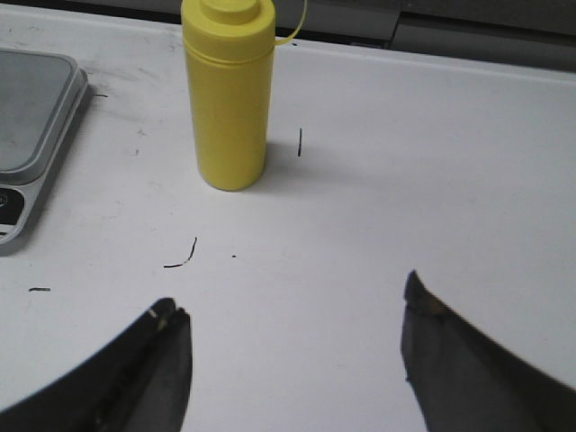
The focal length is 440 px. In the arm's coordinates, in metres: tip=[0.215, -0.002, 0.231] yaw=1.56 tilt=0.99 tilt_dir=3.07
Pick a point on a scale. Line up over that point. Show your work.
Scale: pixel (42, 85)
Where the gripper would land: below the image
Error right in the image ≈ -0.209 m
Error up in the image ≈ 0.284 m
Image right, in the arm's axes = (cos(yaw), sin(yaw)) = (cos(1.56), sin(1.56)) = (0.011, 1.000)
Image up, in the arm's axes = (-sin(yaw), cos(yaw)) = (-1.000, 0.011)
Move = error right × image right + error up × image up = -0.209 × (0.011, 1.000) + 0.284 × (-1.000, 0.011) = (-0.286, -0.206) m
Target = tip + move = (0.215, -0.002) + (-0.286, -0.206) = (-0.071, -0.208) m
Distance to move = √((-0.286)² + (-0.206)²) = 0.352 m
Lined up already (within 0.02 m)? 0.352 ≥ 0.02, so no
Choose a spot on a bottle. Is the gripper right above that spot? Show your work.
Bottle: pixel (227, 33)
Where the gripper would land: below the image
Error right in the image ≈ -0.034 m
Error up in the image ≈ 0.203 m
Image right, in the arm's axes = (cos(yaw), sin(yaw)) = (cos(1.56), sin(1.56)) = (0.011, 1.000)
Image up, in the arm's axes = (-sin(yaw), cos(yaw)) = (-1.000, 0.011)
Move = error right × image right + error up × image up = -0.034 × (0.011, 1.000) + 0.203 × (-1.000, 0.011) = (-0.203, -0.032) m
Target = tip + move = (0.215, -0.002) + (-0.203, -0.032) = (0.012, -0.034) m
Distance to move = √((-0.203)² + (-0.032)²) = 0.206 m
Lined up (within 0.02 m)? 0.206 ≥ 0.02, so no
